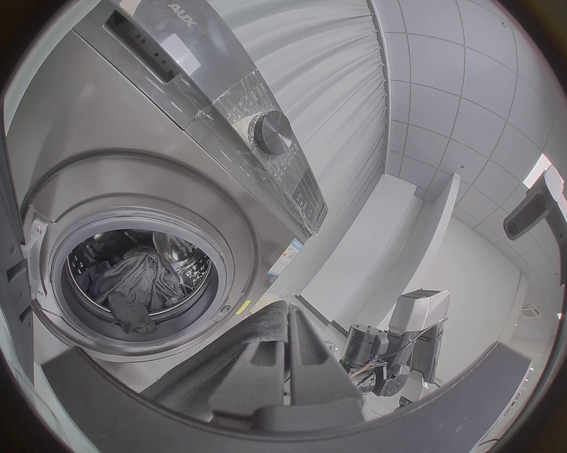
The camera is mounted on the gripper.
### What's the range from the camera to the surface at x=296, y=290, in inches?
89.3

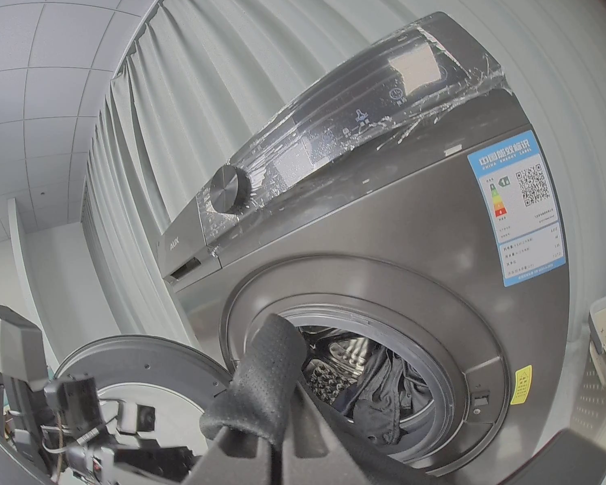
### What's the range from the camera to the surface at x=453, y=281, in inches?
6.4

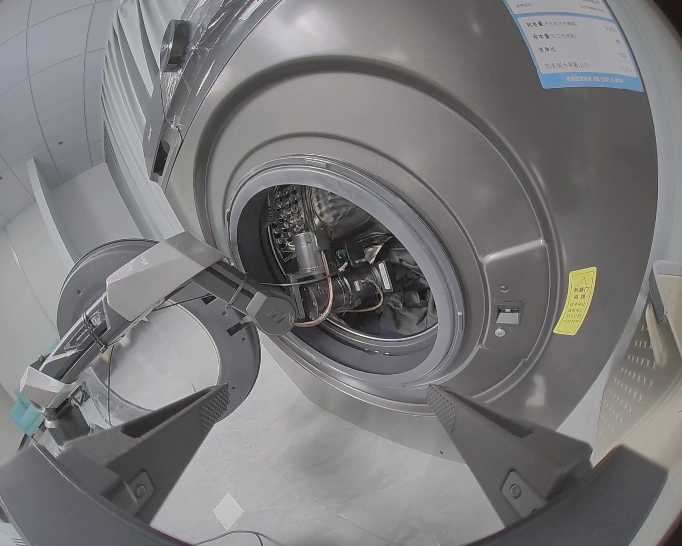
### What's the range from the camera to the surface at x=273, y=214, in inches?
11.7

